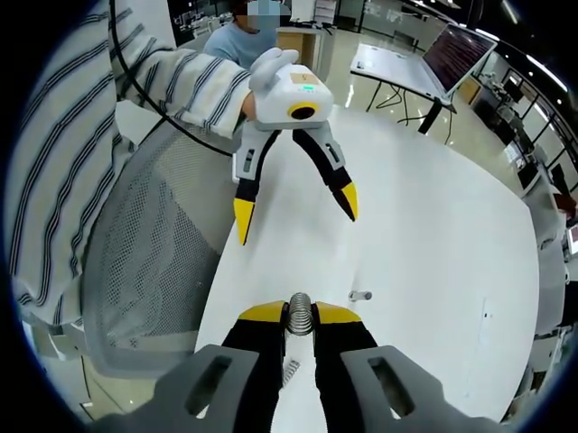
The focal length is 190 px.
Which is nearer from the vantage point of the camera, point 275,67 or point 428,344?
point 275,67

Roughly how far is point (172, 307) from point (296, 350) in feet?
0.681

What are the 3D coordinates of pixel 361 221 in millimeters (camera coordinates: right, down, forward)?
(112, 2, 316)

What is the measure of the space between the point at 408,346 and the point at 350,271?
17.7cm

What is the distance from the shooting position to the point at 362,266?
285mm

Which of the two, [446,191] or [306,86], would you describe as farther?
[446,191]

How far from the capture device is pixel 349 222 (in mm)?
315

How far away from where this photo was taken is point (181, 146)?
0.770ft

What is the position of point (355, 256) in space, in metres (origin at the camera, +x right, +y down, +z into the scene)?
(0.093, 0.057, 0.291)

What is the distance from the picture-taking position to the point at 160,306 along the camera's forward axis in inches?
8.70

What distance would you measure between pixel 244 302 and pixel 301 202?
188 mm

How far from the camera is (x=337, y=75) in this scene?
2.063 metres

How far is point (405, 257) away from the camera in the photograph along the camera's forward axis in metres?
0.292

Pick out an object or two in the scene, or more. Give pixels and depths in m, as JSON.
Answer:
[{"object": "striped sleeve", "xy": [181, 87], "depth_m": 0.176}]

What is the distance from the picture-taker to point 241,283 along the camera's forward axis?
269 mm

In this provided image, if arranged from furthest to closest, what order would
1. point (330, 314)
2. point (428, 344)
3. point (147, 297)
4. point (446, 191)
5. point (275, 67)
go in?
point (446, 191) > point (428, 344) > point (147, 297) > point (275, 67) > point (330, 314)

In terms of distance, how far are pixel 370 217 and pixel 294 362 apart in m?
0.266

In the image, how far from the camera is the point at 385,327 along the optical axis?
0.803 ft
